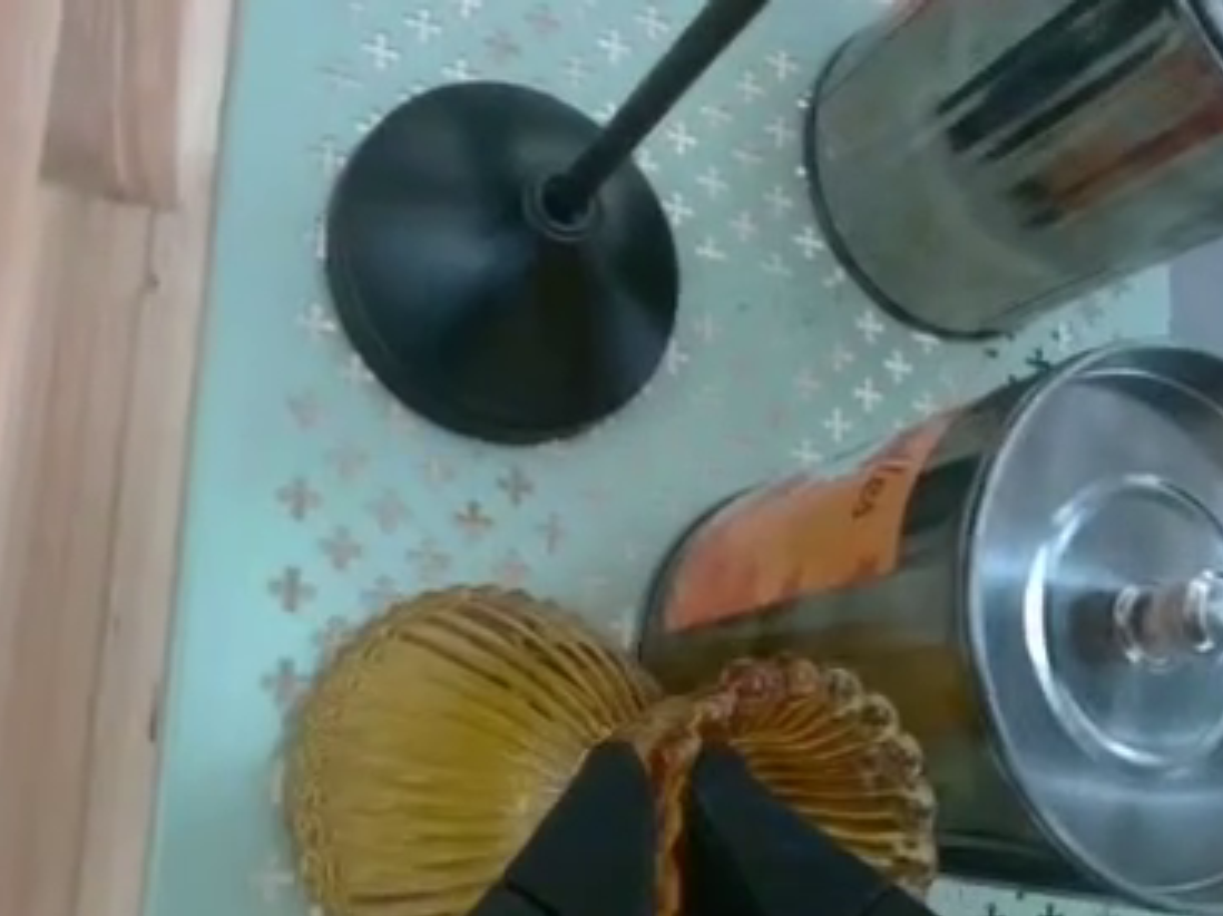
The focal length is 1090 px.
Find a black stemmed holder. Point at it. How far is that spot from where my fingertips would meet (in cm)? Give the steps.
Where the fingertips would meet: pixel (665, 791), depth ≈ 10.9 cm
Black stemmed holder: pixel (502, 249), depth ≈ 18.4 cm
Ahead = object depth - fingertip depth = 18.4 - 10.9 = 7.5 cm
Right of the fingertips ≈ -2.0 cm
Down from the fingertips ≈ -7.9 cm
Distance = √(ahead² + right² + down²) = √(7.5² + (-2.0)² + (-7.9)²) = 11.1 cm
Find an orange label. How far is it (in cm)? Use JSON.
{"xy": [813, 553], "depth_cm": 14.9}
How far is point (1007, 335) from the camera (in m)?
0.25
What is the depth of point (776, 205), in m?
0.23
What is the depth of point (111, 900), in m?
0.30
